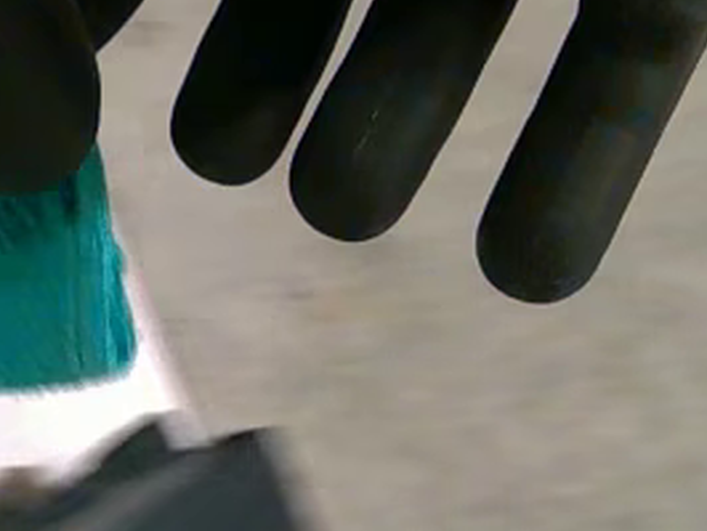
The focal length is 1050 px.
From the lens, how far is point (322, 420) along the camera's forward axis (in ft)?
2.292

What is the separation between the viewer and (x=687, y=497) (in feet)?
2.198

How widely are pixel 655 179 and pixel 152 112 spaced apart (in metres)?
0.314

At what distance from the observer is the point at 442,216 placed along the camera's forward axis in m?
0.665

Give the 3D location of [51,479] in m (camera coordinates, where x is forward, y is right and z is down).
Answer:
(0.504, -0.149, 0.106)

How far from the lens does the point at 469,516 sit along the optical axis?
0.694 meters

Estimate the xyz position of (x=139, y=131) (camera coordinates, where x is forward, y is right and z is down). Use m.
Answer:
(0.685, -0.143, -0.089)

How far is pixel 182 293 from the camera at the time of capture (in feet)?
2.295

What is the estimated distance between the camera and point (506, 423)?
0.680 m

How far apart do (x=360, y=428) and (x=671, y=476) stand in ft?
0.631

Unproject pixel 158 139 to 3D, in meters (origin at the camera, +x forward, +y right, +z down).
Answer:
(0.684, -0.130, -0.084)

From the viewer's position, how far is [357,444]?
69.8 centimetres

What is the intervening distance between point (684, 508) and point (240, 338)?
0.296 meters

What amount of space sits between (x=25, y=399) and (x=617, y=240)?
1.180ft

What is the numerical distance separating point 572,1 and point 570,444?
10.64 inches

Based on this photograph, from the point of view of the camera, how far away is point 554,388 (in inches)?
26.43

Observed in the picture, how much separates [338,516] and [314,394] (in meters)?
0.086

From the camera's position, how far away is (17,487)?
1.501 ft
